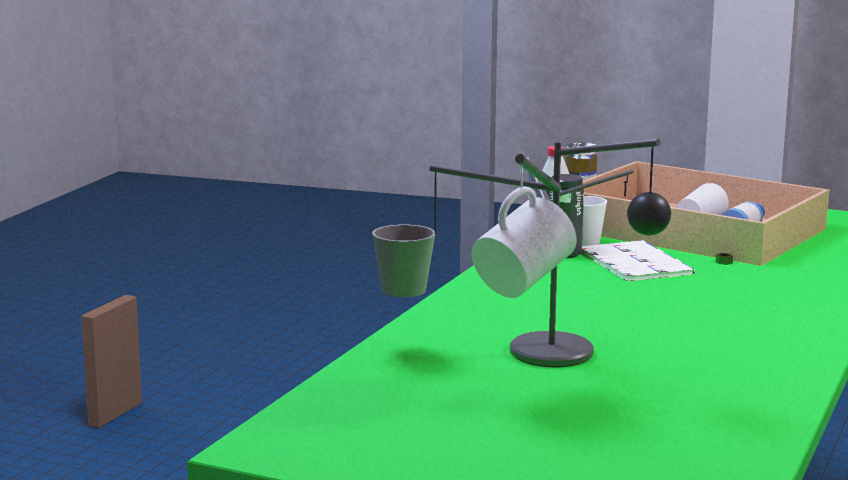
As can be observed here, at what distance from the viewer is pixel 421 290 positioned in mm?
1989

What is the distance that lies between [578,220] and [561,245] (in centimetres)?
62.0

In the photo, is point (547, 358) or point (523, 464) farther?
point (547, 358)

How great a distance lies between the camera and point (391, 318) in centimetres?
421.5

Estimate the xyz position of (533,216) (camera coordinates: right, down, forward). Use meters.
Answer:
(0.140, -0.030, 1.826)

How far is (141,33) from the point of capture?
230.47 inches

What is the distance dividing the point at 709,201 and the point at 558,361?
2.620 feet

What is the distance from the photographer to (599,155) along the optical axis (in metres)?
5.395

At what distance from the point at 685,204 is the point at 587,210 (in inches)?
9.16

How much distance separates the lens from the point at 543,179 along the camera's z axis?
1.879 m

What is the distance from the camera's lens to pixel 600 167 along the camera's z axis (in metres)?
5.406

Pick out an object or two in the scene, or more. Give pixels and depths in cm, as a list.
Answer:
- cup (706,200): 262.5 cm
- mug (523,244): 179.4 cm

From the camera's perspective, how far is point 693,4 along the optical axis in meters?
5.144

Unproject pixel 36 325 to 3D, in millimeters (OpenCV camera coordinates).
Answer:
(-1124, 248, 4140)

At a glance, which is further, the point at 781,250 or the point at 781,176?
the point at 781,176

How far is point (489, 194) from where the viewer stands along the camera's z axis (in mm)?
4089

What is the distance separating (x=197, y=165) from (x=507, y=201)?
4.269m

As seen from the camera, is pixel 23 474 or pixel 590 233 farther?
pixel 23 474
